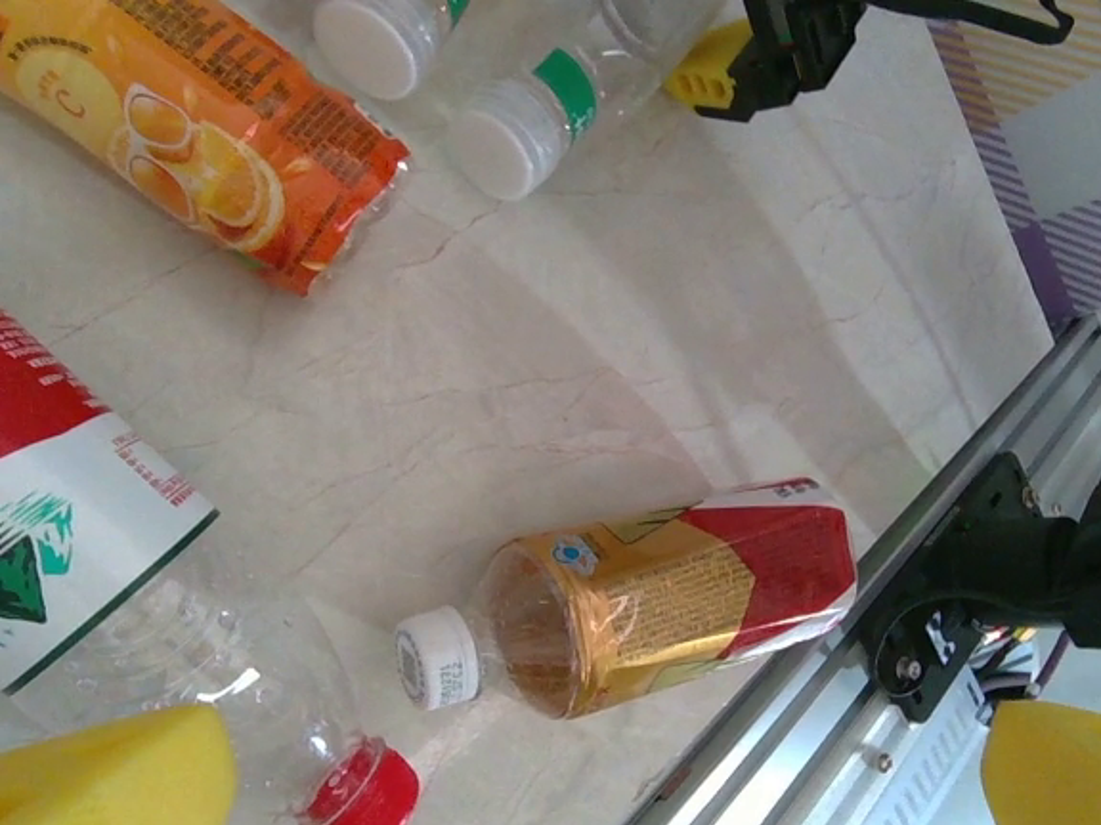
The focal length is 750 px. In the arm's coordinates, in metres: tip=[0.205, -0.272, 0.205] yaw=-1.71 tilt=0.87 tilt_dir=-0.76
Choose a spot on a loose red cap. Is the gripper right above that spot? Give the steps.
Loose red cap: pixel (364, 804)
Spot straight below the gripper: (298, 676)
Offset right in the picture ≈ 0.017 m
Offset up in the picture ≈ -0.036 m
Picture right, in the arm's axes = (cos(yaw), sin(yaw)) = (cos(-1.71), sin(-1.71)) = (-0.139, -0.990)
Picture up, in the arm's axes = (-sin(yaw), cos(yaw)) = (0.990, -0.139)
Move = offset right * picture right + offset up * picture up = 0.017 * (-0.139, -0.990) + (-0.036) * (0.990, -0.139) = (-0.038, -0.012) m
Goal = tip + move = (0.205, -0.272) + (-0.038, -0.012) = (0.167, -0.284) m
Distance to move = sqrt((-0.038)^2 + (-0.012)^2) = 0.040 m
Lined up (within 0.02 m)? 0.040 >= 0.02, so no
